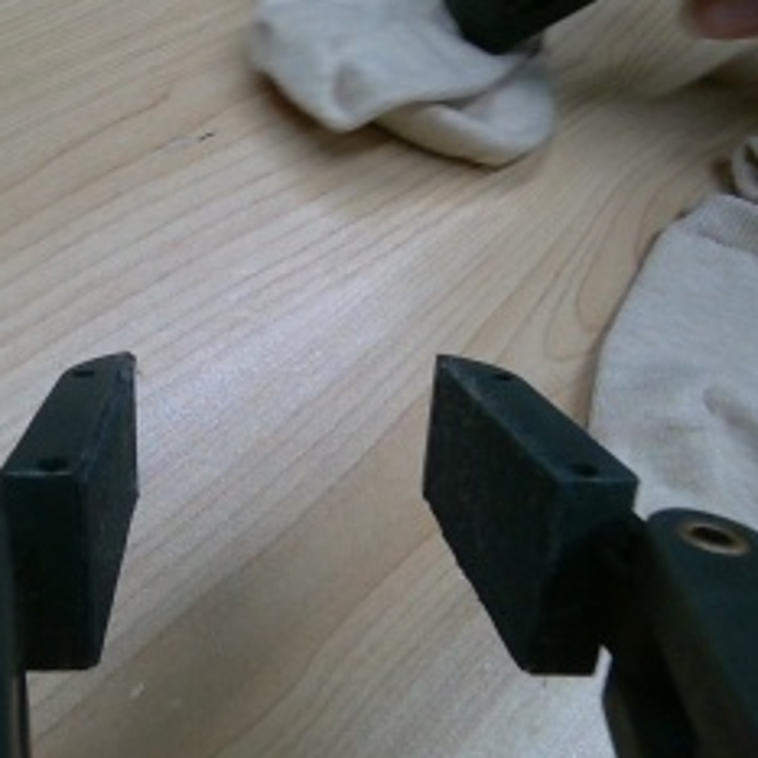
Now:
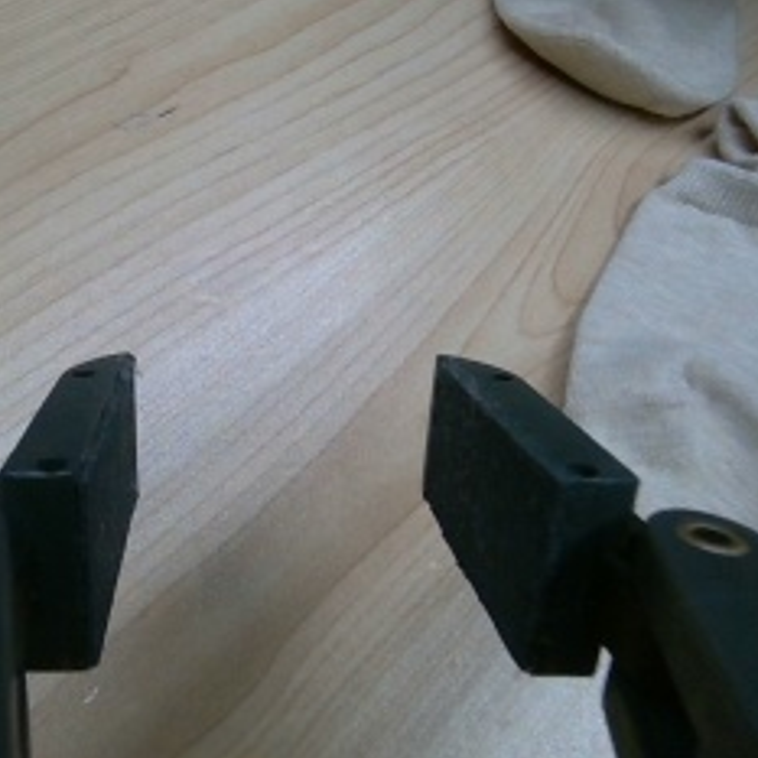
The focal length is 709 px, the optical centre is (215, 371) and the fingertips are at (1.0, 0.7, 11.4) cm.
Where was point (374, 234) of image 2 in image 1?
[405, 258]
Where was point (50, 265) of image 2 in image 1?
[96, 278]
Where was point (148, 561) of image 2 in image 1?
[190, 563]
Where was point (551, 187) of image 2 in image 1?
[574, 217]
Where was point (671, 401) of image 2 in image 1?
[692, 425]
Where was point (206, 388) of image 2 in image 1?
[246, 400]
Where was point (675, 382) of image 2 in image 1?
[695, 406]
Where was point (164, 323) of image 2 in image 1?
[204, 337]
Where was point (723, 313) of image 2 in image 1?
[741, 343]
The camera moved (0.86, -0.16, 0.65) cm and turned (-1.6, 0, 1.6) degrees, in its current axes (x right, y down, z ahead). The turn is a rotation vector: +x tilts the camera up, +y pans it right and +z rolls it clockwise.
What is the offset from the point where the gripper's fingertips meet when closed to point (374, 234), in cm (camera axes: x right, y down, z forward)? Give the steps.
Same point in image 1: (405, 258)
Lens distortion: small
With the camera's turn undone = (405, 258) rotated by (1.6, 0, -1.6) degrees = (402, 232)
Parallax in x = 402 - 374 = 28 px
Pixels from centre = 402 - 215 = 187 px
Depth = (focal length · move right - pixels from centre · move ahead) / parallax = (709 · 0.86 - 187 · 0.65) / 28 = (609.74 - 121.55) / 28 = 488.19 / 28 = 17.4 cm
Right of the camera = (x - centre x) · depth / focal length = (374 - 215) · 17.4 / 709 = 3.9 cm
Down from the camera = (y - centre y) · depth / focal length = (234 - 371) · 17.4 / 709 = -3.4 cm
From the fingertips = (right, down, depth) - fingertips = (3.9, -3.4, 17.4) - (1.0, 0.7, 11.4) = (2.9, -4.1, 6.0) cm
Is that point where the fingertips would close? no
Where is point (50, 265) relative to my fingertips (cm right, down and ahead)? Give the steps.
Same point in image 1: (96, 278)
Lens distortion: small
With the camera's turn undone = (96, 278) rotated by (1.6, 0, -1.6) degrees = (93, 261)
Parallax in x = 93 - 50 = 43 px
Pixels from centre = 93 - 215 = -122 px
Depth = (focal length · move right - pixels from centre · move ahead) / parallax = (709 · 0.86 - (-122) · 0.65) / 43 = (609.74 - (-79.3)) / 43 = 689.04 / 43 = 16.0 cm
Right of the camera = (x - centre x) · depth / focal length = (50 - 215) · 16.0 / 709 = -3.7 cm
Down from the camera = (y - centre y) · depth / focal length = (265 - 371) · 16.0 / 709 = -2.4 cm
From the fingertips = (right, down, depth) - fingertips = (-3.7, -2.4, 16.0) - (1.0, 0.7, 11.4) = (-4.7, -3.1, 4.6) cm
Is that point where the fingertips would close? no
